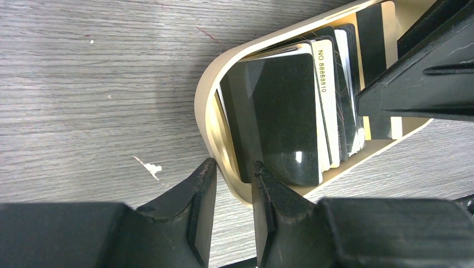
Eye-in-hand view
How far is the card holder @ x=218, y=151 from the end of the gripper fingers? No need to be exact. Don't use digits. eighteen millimetres
